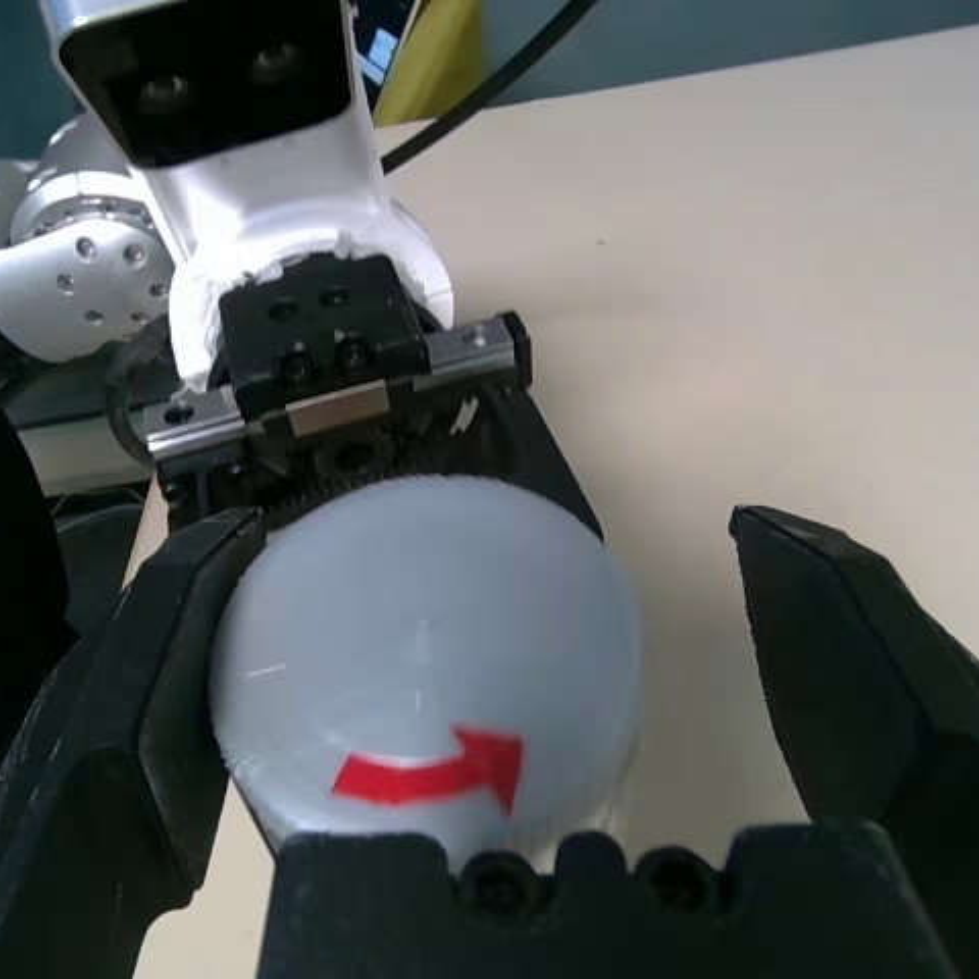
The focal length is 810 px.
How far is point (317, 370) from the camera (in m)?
0.152
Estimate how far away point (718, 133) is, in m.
0.516
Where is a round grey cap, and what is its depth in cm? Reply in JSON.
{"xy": [429, 655], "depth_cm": 9.0}
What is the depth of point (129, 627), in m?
0.086
